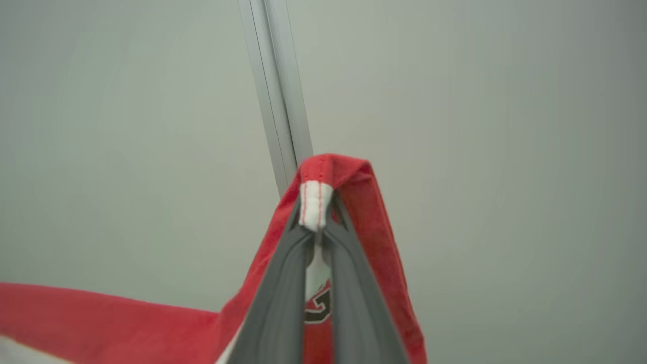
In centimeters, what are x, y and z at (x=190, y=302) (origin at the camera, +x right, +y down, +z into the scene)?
(-26.2, 24.6, 48.5)

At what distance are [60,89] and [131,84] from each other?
0.174m

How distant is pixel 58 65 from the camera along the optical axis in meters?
0.441

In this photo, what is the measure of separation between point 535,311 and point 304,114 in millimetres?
467

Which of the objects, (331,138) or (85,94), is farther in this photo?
(85,94)

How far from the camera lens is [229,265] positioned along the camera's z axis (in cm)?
45.1

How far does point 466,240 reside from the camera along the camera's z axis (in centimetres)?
36.3

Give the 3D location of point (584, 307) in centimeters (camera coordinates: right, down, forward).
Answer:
(39.9, 19.5, 34.8)

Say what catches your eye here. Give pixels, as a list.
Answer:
- garment (354, 212)

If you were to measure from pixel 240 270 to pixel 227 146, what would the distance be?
0.738ft

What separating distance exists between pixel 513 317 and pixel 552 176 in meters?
0.228

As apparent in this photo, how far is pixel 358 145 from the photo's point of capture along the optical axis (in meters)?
0.365

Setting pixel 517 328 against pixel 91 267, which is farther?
pixel 91 267

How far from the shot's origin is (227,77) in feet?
1.268

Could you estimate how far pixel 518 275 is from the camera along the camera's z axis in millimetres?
358

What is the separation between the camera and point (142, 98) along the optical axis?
422 millimetres

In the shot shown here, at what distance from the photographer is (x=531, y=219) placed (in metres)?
0.339

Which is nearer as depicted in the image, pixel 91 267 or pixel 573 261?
pixel 573 261
